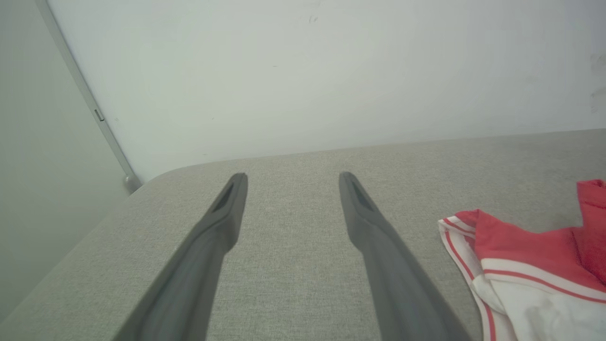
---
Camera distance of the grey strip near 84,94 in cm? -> The camera is 63.1 cm from the grey strip near 84,94.
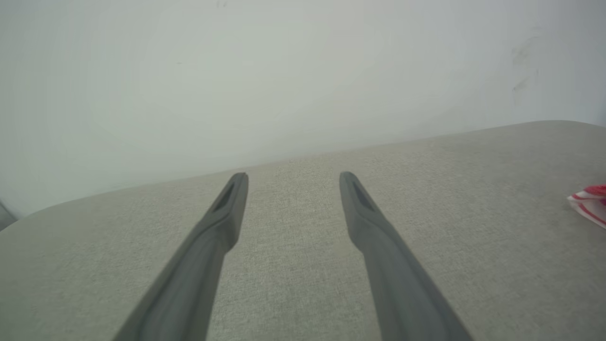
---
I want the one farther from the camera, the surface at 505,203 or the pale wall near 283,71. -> That's the pale wall near 283,71.
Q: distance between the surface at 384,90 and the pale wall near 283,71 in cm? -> Estimated: 24.1 cm.
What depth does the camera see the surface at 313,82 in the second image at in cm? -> About 51.3 cm.
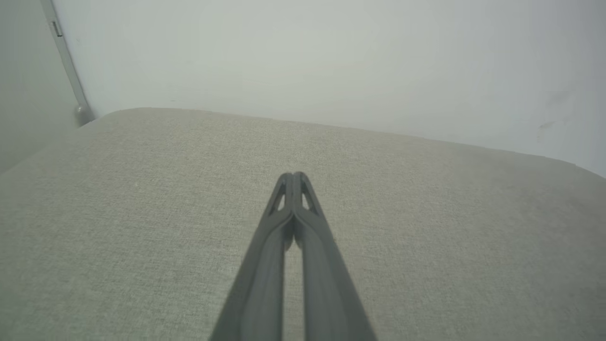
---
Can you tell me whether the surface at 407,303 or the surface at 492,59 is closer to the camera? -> Closer: the surface at 407,303
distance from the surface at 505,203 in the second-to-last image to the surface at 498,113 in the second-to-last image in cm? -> Best guess: 54.9 cm.
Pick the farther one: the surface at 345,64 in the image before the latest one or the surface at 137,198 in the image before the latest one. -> Farther: the surface at 345,64 in the image before the latest one
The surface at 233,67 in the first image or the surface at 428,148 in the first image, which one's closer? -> The surface at 428,148 in the first image is nearer.
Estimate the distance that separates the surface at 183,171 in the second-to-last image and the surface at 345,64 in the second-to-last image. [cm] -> My estimate is 45.6 cm.
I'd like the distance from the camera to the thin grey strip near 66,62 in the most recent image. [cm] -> 59.9 cm, roughly.
